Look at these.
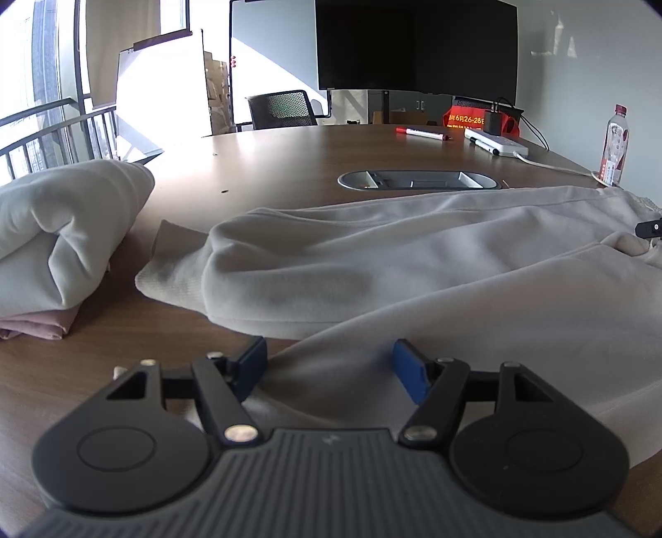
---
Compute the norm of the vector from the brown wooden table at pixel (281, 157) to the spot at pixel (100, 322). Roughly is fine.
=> around 46 cm
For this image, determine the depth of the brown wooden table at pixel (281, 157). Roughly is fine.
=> around 56 cm
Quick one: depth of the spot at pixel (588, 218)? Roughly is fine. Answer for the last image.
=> around 32 cm
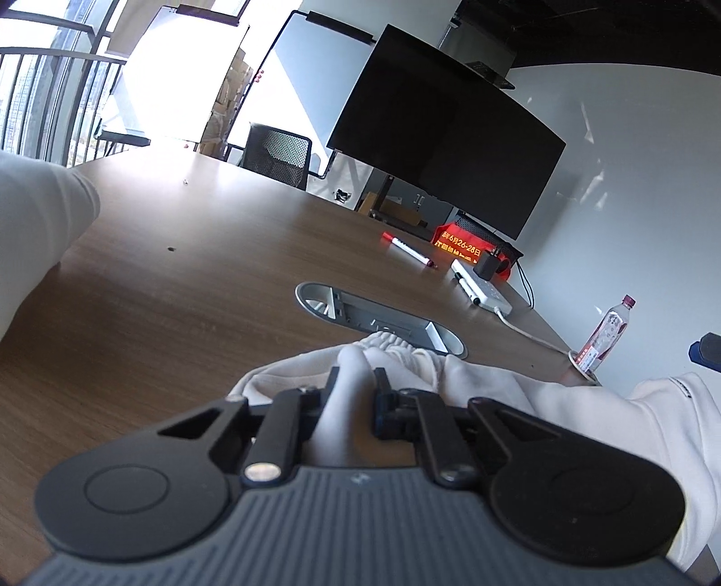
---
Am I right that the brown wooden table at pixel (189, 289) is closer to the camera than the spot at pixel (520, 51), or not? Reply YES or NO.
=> YES
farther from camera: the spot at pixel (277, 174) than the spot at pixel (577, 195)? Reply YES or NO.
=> NO
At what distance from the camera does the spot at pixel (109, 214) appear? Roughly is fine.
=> around 37 cm
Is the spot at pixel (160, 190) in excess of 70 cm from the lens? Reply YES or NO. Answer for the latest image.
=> NO
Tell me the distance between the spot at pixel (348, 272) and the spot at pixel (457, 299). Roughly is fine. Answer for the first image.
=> around 9 cm
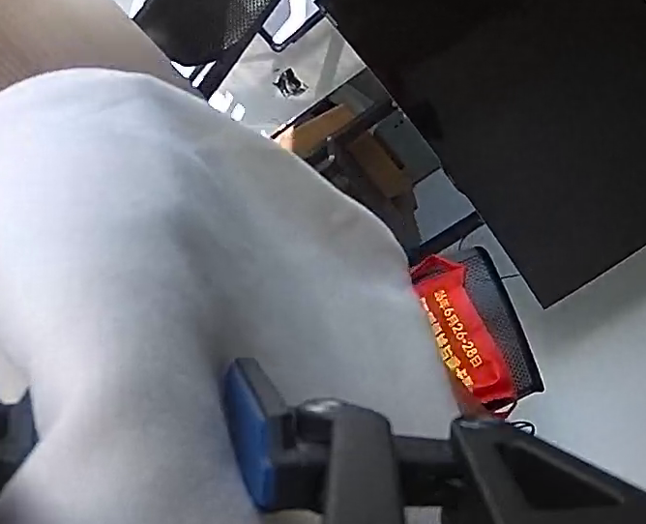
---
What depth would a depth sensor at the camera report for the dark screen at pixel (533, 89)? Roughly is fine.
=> around 180 cm
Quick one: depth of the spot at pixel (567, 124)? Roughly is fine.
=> around 188 cm
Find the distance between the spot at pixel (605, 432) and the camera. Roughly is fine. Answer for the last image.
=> around 235 cm
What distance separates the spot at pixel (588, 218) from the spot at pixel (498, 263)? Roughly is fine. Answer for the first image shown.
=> around 25 cm
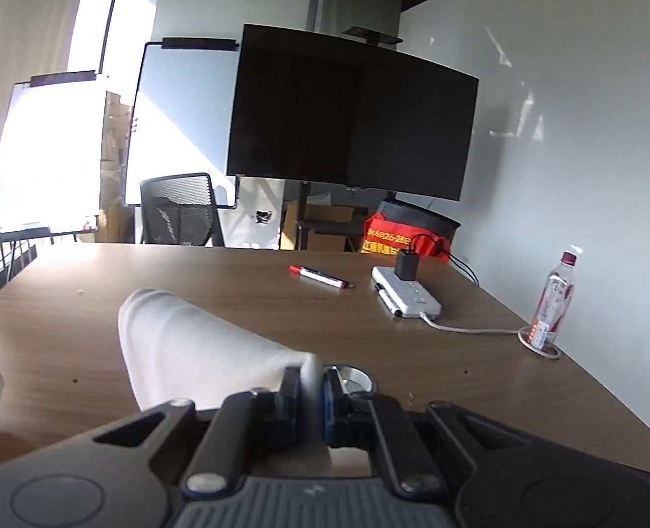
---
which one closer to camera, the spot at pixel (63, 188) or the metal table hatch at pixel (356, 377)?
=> the metal table hatch at pixel (356, 377)
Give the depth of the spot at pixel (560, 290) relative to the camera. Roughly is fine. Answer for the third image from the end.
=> around 216 cm
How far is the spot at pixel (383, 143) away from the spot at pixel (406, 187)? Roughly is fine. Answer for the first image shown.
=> around 30 cm
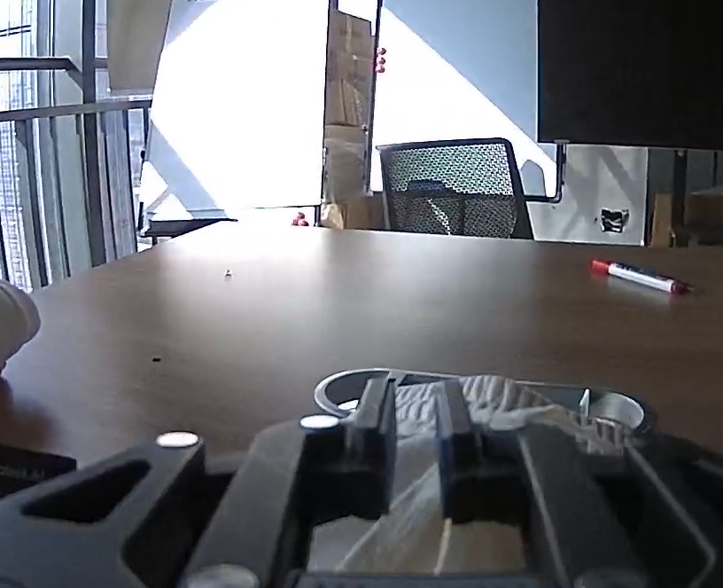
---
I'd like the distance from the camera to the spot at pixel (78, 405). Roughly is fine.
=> around 52 cm
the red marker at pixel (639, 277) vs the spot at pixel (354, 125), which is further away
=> the spot at pixel (354, 125)
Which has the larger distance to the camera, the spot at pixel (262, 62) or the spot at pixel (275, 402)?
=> the spot at pixel (262, 62)
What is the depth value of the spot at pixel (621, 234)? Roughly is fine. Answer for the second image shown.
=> around 173 cm
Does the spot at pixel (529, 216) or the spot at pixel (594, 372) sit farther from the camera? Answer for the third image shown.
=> the spot at pixel (594, 372)
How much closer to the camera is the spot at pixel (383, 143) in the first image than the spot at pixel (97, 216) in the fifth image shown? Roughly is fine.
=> 139 cm
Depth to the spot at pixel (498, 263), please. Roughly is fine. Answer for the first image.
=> around 24 cm
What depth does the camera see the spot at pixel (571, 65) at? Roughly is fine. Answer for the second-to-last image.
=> around 156 cm
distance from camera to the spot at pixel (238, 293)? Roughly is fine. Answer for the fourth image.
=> around 74 cm
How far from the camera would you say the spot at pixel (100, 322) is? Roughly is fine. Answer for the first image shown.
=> around 19 cm
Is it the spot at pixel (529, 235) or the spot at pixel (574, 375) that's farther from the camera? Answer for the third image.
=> the spot at pixel (574, 375)
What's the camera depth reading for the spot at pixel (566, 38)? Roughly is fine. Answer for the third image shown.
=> around 172 cm
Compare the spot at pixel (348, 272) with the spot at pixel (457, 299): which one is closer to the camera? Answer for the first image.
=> the spot at pixel (457, 299)
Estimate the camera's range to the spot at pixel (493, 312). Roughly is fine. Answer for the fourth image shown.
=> around 81 cm
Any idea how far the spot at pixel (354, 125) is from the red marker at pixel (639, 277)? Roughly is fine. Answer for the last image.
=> around 153 cm
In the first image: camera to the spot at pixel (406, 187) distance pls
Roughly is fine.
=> around 41 cm
